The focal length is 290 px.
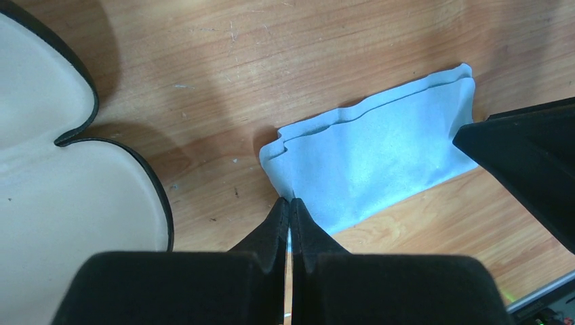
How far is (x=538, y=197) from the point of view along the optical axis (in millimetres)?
131

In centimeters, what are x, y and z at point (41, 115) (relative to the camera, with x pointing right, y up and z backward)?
(-8.4, 1.7, -9.6)

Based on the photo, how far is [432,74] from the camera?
15.2 centimetres

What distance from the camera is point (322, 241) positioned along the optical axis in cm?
8.8

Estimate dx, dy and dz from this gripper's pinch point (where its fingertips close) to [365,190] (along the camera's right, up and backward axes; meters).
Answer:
(0.041, 0.005, -0.014)

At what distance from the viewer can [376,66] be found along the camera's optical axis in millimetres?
141

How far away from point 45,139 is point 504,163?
19.6cm

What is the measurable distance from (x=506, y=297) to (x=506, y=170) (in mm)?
225

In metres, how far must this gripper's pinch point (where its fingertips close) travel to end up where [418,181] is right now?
0.08

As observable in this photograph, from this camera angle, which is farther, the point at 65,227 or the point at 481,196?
the point at 481,196

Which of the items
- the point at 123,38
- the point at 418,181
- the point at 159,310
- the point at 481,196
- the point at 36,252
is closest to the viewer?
the point at 159,310

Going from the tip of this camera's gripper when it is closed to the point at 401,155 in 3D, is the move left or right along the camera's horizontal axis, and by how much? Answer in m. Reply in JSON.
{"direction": "right", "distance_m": 0.061}

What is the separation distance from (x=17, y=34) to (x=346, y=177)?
134 mm

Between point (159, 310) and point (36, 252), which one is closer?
point (159, 310)

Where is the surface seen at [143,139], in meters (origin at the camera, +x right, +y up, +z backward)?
(-0.062, 0.011, -0.121)

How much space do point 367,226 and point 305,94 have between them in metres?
0.10

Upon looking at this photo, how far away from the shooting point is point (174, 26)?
4.26 inches

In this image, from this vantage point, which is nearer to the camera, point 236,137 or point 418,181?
point 236,137

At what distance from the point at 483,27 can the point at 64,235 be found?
0.734 feet

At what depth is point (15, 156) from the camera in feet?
0.34

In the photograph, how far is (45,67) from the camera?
3.29 inches

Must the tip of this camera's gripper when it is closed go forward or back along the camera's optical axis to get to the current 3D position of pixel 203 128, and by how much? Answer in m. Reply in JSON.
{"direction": "back", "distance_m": 0.022}

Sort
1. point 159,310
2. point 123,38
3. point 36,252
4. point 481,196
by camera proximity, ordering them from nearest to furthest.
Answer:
point 159,310
point 123,38
point 36,252
point 481,196

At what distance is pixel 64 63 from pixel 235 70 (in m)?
0.06

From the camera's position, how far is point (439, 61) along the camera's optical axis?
0.15 meters

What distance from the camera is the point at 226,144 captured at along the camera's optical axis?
134 millimetres

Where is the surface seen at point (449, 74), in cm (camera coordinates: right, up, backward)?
(8.4, 4.9, -15.5)
